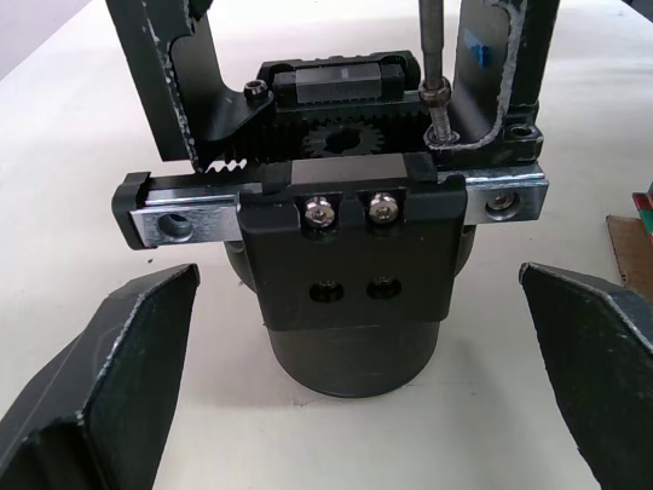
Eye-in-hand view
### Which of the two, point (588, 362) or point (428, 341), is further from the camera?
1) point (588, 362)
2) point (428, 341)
2

